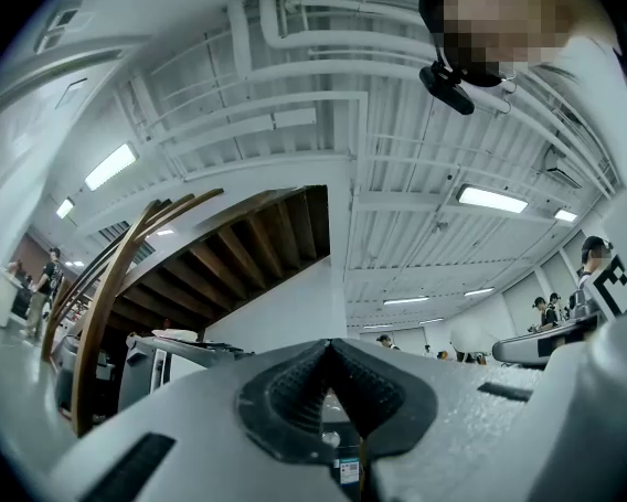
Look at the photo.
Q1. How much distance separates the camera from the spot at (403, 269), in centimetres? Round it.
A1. 295 cm.

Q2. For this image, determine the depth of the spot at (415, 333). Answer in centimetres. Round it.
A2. 546 cm.

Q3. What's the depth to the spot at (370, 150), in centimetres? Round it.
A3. 136 cm.

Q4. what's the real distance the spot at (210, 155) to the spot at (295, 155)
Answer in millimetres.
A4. 863 mm.

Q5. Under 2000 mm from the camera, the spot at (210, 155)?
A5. Yes.

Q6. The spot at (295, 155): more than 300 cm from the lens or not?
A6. No.

